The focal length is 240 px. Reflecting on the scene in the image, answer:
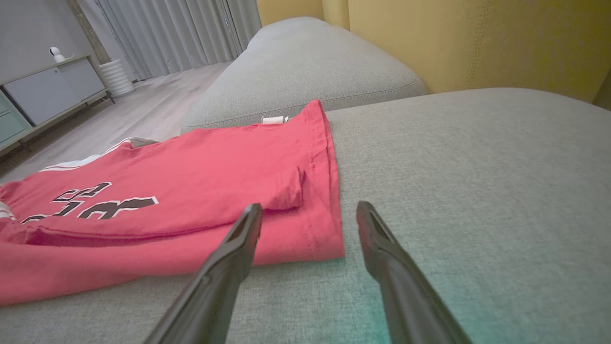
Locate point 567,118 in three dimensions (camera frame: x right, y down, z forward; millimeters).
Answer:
(252, -71, 215)

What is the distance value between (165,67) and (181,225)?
396.2 cm

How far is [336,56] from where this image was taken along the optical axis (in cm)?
59.8

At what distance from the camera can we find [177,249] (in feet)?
0.447

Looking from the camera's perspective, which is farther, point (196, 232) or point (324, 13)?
point (324, 13)

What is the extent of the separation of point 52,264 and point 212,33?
367.7cm

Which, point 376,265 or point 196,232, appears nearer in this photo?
point 376,265

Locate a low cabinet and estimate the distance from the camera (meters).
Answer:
(53, 90), 1.805 meters

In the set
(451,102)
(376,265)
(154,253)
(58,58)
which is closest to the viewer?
(376,265)

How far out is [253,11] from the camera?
9.363 feet

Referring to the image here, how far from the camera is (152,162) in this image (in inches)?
10.26

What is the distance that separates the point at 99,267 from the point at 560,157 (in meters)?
0.319

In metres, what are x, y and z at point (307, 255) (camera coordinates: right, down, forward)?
(0.001, 0.035, 0.127)

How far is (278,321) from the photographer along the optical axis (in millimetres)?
112

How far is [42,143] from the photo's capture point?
1864 mm

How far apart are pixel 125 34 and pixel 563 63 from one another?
13.657 feet

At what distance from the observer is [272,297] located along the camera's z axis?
4.76 inches

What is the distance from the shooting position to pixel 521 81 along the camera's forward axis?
1.301 feet

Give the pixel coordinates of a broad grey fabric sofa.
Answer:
[477,157]
